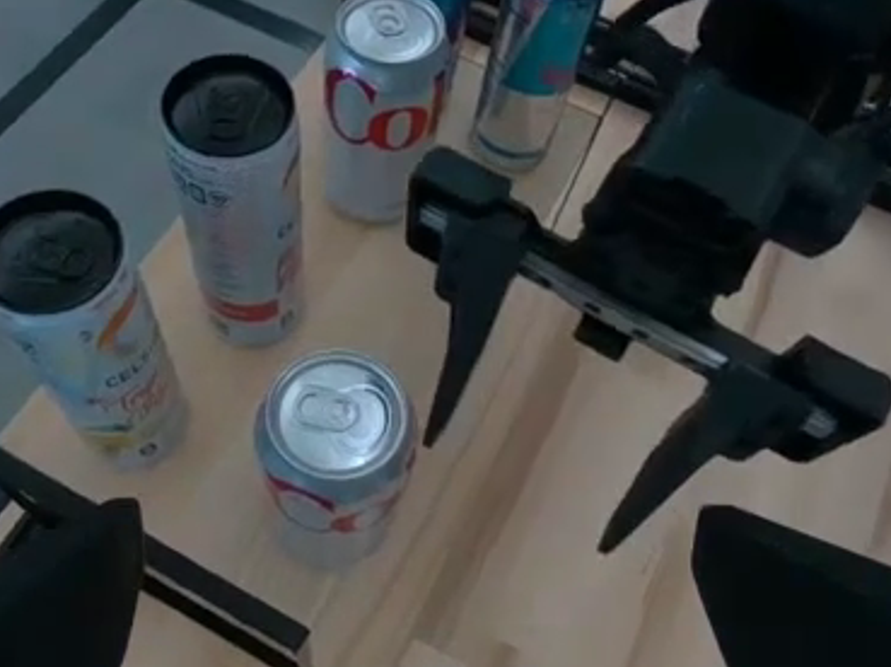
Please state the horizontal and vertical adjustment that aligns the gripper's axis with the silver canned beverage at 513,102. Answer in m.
Right 0.074 m, up 0.070 m
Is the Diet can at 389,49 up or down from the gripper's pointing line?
Up
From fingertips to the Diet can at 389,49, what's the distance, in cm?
33.4 cm
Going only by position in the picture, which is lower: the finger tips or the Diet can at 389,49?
The finger tips
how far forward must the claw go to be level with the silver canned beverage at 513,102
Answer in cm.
40.7 cm
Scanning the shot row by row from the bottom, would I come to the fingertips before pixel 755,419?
Yes
